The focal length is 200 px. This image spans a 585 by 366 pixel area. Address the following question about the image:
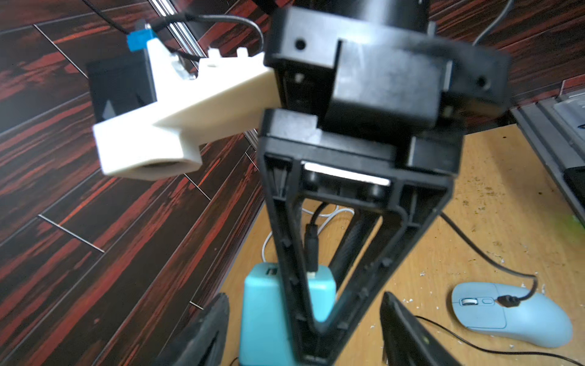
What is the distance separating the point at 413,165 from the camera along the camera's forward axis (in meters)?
0.069

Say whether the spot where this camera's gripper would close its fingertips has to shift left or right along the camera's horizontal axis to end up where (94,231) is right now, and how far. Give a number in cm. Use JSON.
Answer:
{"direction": "left", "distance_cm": 38.4}

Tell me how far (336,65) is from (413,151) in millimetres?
36

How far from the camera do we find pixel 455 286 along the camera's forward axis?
31.3 cm

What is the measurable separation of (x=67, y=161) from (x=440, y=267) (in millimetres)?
668

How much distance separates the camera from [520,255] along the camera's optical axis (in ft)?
0.989

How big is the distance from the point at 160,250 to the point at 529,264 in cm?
67.1

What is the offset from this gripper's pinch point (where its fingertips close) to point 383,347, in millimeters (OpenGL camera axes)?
(124, -177, -211)

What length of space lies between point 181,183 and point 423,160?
0.577m

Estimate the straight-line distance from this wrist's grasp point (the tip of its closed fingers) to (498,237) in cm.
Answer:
39.7

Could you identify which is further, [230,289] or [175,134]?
[230,289]

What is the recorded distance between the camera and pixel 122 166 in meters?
0.088

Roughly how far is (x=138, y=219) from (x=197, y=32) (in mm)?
495

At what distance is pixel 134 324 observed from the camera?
41.4 cm

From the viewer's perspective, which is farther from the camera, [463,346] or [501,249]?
[501,249]

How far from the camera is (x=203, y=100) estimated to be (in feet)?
0.288

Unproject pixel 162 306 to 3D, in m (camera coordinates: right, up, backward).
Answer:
(-0.308, -0.253, -0.459)

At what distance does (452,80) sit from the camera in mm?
61

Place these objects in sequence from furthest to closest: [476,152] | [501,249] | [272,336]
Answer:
[476,152], [501,249], [272,336]

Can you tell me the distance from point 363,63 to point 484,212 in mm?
440

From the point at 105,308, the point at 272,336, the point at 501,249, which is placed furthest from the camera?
the point at 105,308

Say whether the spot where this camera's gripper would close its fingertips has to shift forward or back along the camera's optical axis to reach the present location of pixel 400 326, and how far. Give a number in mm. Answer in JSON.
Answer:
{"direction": "back", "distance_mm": 19}

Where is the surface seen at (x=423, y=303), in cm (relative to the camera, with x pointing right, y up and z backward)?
(19.1, -17.2, -31.8)

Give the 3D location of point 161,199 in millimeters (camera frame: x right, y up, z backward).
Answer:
(-328, -31, -484)

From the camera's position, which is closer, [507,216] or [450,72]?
[450,72]

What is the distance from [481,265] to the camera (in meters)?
0.315

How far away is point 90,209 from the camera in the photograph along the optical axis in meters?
0.383
